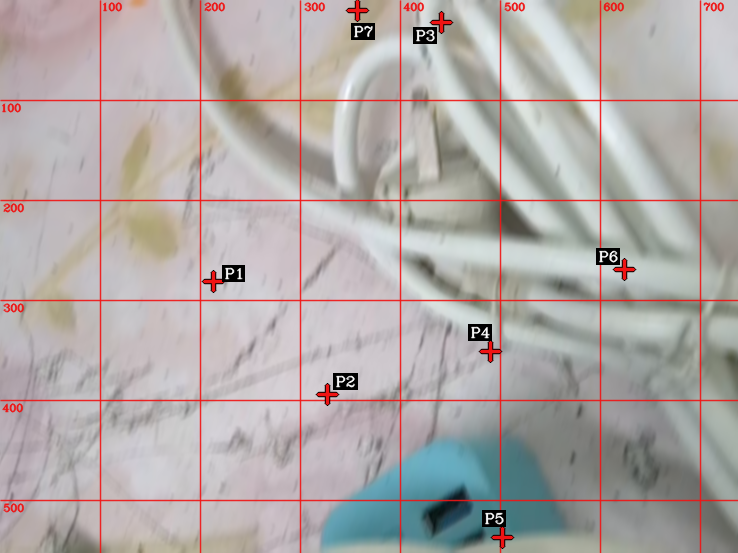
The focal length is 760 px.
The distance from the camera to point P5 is 15.1 centimeters.
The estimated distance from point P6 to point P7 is 13.6 centimeters.
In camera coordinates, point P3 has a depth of 17.8 centimeters.
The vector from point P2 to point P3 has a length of 10.5 centimeters.
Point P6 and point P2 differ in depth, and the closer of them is point P6.
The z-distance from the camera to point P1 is 26.2 centimeters.
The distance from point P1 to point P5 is 14.4 centimeters.
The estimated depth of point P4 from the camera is 20.3 centimeters.
